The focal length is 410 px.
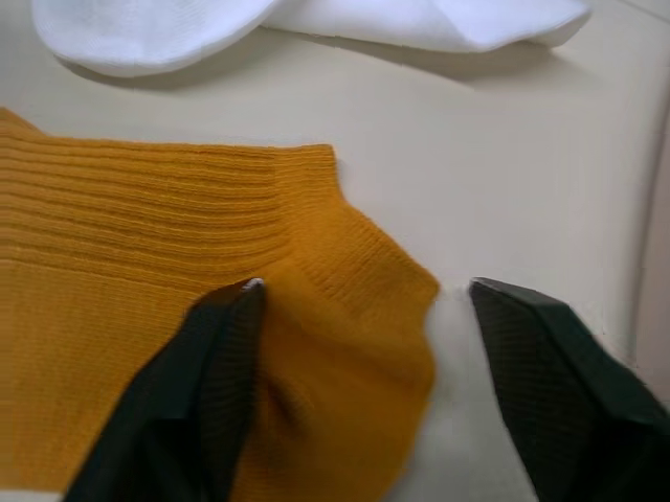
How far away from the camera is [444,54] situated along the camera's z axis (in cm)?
15.4

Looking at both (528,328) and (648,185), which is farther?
(648,185)

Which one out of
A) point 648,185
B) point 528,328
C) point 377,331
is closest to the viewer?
point 528,328

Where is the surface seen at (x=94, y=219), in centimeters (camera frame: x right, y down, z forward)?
(-5.8, -0.7, 9.9)

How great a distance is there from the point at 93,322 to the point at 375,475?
69 millimetres

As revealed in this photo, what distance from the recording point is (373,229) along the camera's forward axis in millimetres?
107

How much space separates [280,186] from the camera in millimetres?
110

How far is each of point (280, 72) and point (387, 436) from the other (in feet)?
0.379

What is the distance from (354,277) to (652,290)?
77mm

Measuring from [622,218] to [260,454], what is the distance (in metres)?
0.128

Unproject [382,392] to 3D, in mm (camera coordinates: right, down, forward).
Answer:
(10, 31, 90)

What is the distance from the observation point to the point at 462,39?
0.141 meters

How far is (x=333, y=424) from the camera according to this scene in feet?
0.269

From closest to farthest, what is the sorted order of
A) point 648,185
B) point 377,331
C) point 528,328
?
point 528,328 → point 377,331 → point 648,185

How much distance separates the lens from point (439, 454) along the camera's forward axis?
0.087 m

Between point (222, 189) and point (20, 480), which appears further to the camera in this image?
point (222, 189)

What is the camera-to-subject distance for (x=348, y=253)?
102 millimetres

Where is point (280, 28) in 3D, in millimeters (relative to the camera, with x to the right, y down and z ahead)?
(-19, -78, 145)

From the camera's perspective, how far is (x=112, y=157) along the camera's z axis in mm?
106

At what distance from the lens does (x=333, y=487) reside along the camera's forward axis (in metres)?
0.079

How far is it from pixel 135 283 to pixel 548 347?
0.088 metres

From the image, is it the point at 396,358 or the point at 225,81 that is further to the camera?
the point at 225,81

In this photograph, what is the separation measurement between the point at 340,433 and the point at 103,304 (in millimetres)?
60
